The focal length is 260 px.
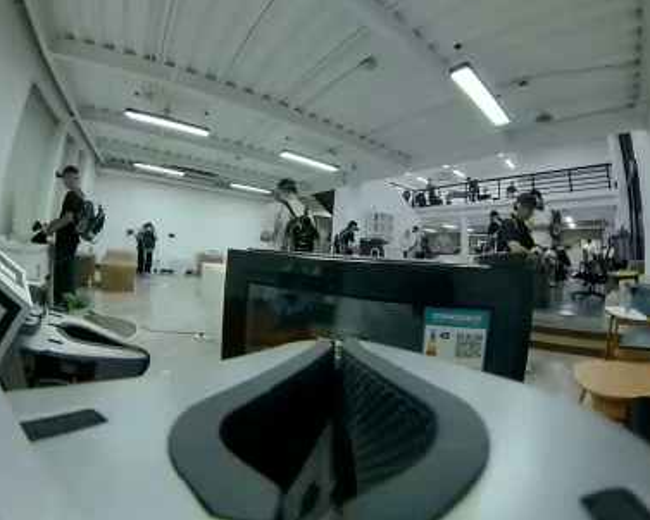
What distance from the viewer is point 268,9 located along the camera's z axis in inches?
57.26

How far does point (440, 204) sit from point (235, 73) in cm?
437.8

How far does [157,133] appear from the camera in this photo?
364.1cm

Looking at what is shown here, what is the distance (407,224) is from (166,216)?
16.863ft

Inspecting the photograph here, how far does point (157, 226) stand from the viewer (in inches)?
198.30

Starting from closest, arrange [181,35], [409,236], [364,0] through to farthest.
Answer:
[364,0] → [181,35] → [409,236]

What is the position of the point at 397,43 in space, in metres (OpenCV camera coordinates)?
(0.545, -1.650, 1.525)

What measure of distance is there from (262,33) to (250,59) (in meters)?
0.41

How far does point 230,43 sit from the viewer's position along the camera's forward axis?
1856mm

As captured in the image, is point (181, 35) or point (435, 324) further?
point (181, 35)

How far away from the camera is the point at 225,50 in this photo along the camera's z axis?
1.95 meters

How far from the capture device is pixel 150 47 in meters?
1.82

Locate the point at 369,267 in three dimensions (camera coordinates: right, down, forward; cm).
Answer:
(5.0, 0.9, 29.2)

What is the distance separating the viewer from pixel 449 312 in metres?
0.26

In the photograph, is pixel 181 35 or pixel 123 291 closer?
pixel 181 35

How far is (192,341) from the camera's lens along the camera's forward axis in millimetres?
2605

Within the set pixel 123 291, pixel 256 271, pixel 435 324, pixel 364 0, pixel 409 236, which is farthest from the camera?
pixel 409 236

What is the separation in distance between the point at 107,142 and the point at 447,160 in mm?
6430

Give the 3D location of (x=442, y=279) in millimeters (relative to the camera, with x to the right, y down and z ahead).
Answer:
(122, 24, 260)

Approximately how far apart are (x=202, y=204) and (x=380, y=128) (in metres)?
3.98

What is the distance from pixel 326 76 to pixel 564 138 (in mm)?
3153

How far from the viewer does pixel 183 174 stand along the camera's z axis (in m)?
4.86
